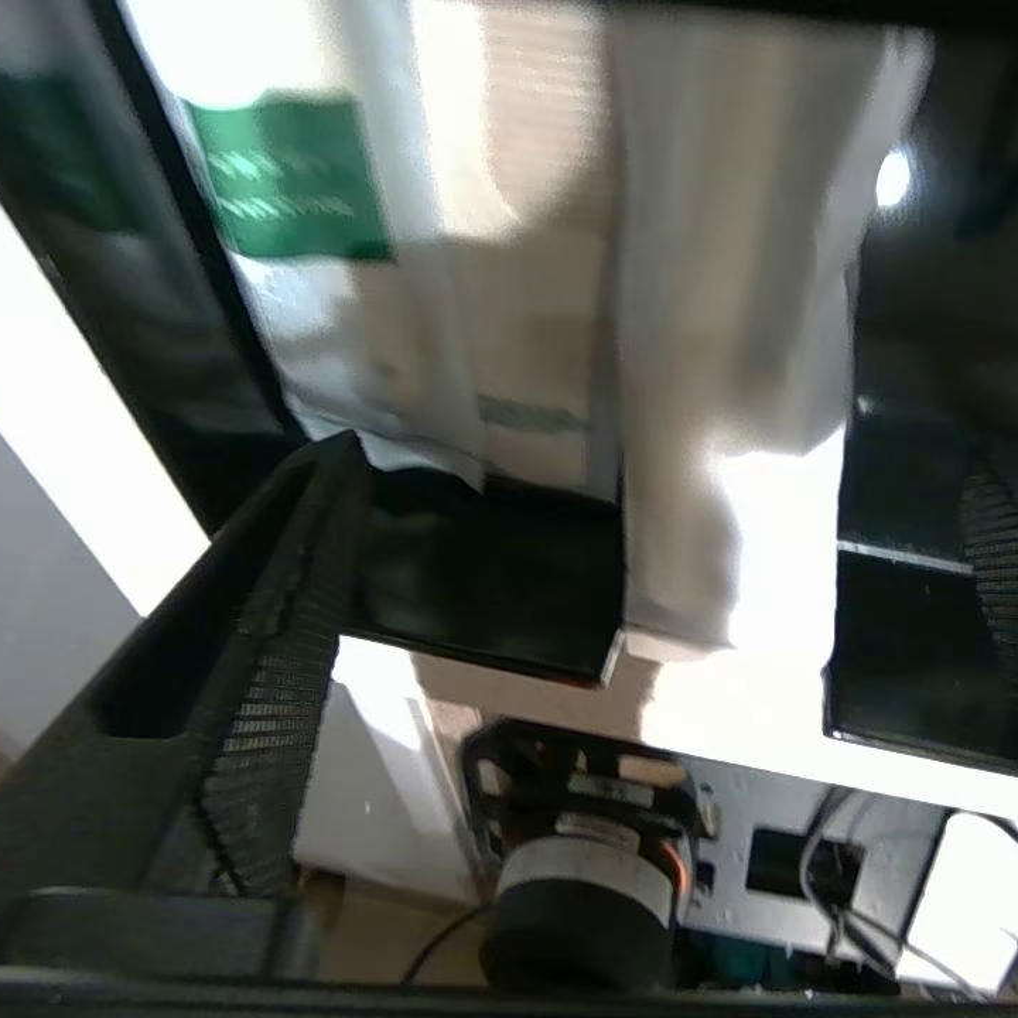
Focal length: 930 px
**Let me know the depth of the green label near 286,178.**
13.5 cm

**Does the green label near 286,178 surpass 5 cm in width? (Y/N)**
N

